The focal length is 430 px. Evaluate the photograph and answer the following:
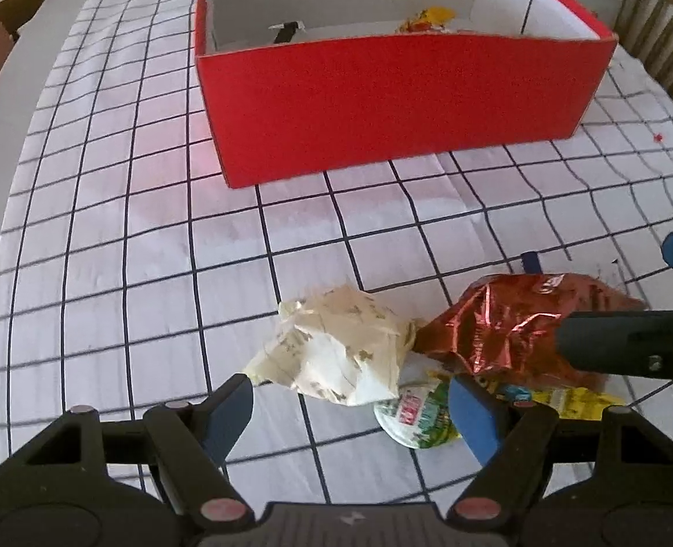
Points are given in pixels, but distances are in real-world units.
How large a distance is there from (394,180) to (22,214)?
0.285m

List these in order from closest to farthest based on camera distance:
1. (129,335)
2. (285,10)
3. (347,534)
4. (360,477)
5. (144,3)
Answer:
(347,534) < (360,477) < (129,335) < (285,10) < (144,3)

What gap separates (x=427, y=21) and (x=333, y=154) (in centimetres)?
18.8

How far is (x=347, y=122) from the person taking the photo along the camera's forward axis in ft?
0.815

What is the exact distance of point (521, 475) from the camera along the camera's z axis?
0.066m

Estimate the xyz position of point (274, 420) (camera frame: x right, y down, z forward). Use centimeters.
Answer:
(-3.2, 7.3, 20.8)

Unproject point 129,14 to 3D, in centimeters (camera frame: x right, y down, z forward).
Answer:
(-25.9, -32.0, 42.3)

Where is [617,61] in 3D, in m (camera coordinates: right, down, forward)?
(0.322, -0.246, 0.380)

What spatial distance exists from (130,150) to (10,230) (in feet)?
0.385

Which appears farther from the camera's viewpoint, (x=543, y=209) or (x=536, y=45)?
(x=543, y=209)

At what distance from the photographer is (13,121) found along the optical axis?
33.4 centimetres

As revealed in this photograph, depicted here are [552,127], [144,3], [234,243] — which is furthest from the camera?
[144,3]

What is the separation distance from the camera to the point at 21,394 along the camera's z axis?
20.7cm

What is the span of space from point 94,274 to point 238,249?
0.097m

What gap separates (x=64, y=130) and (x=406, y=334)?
33.9cm

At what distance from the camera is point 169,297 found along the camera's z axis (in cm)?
24.0

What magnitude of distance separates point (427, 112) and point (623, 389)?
0.208 meters

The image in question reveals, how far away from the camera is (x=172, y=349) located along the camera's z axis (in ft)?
0.737

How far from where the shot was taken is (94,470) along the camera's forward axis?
6.4 cm

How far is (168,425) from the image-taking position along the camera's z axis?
0.086 metres

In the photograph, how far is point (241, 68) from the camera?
0.639 ft

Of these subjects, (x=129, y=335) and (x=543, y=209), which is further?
(x=543, y=209)

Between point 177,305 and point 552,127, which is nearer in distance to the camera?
point 177,305
